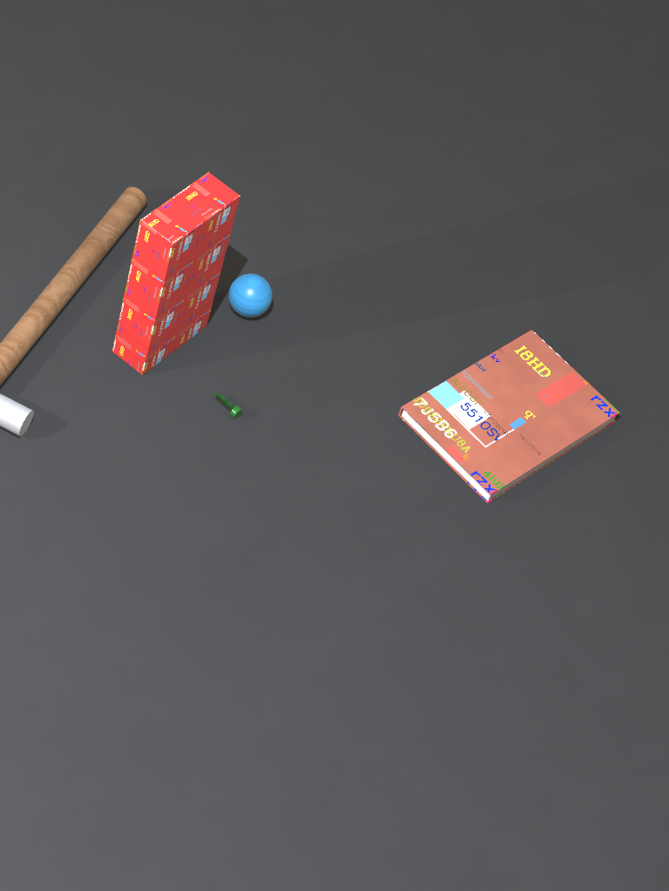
- Distance, the box at (174, 272) to the ball at (250, 295)? Use feet.
= 0.5
- distance camera the bolt at (229, 405)
Use feet.
= 7.3
- Roughly how far is the bolt at (229, 405) from the book at (509, 415) in the actual scene? Use feet.
= 0.9
- camera to the ball at (250, 295) distance pls
Use feet.
= 7.5
- Let me know the depth of the box at (174, 272). Use feet.
= 7.0
- What's the z-distance of the book at (509, 415) from the camera? Use feet.
= 7.5
- From the camera, how far is the spot at pixel (574, 385)? Use feet.
= 7.6
